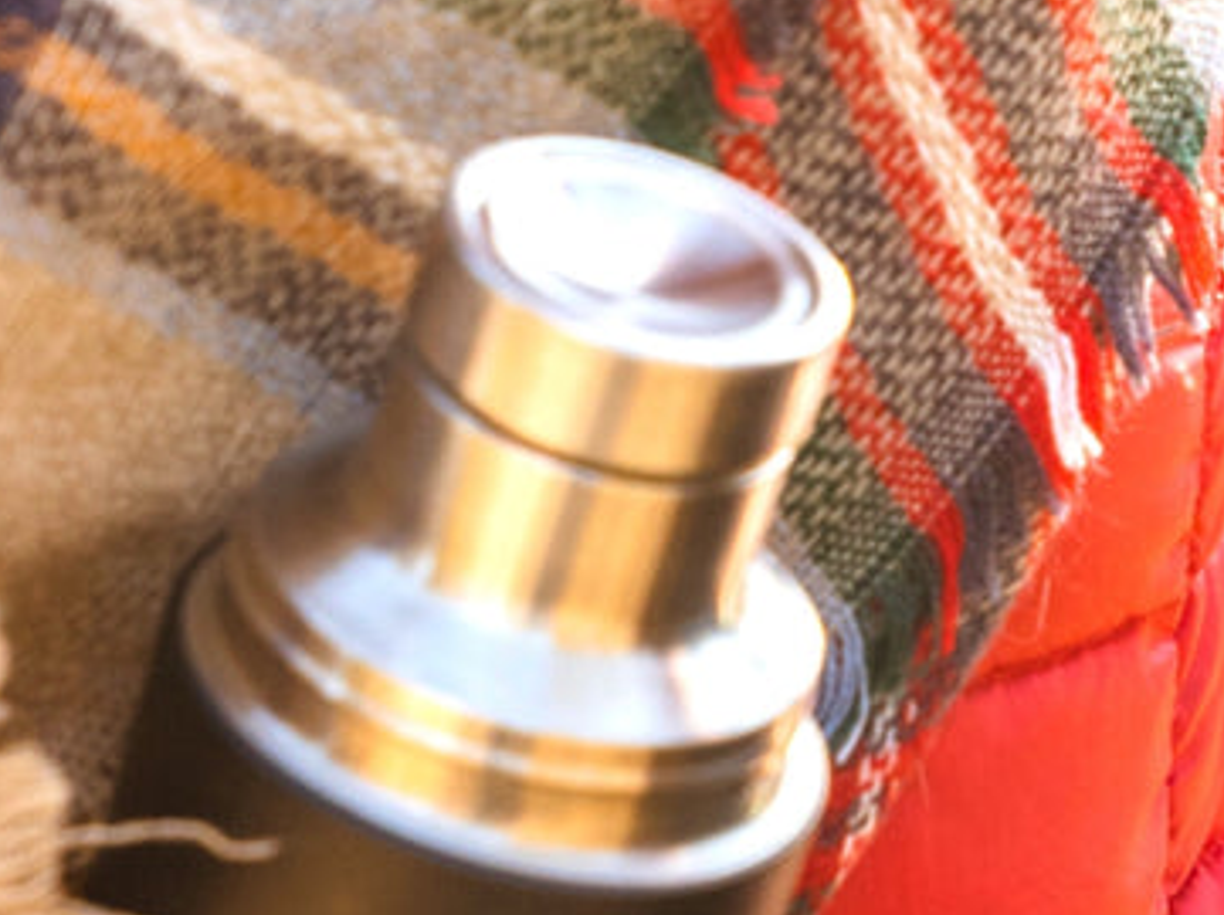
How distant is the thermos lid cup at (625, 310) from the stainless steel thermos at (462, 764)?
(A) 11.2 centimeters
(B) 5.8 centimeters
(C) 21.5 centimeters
(B)
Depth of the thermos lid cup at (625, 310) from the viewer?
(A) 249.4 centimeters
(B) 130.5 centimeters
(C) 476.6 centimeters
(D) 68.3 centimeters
(D)
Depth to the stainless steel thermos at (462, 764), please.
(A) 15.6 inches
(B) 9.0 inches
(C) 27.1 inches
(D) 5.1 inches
(C)
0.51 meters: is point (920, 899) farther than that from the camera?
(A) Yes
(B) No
(A)
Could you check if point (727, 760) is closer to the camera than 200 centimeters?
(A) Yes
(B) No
(A)
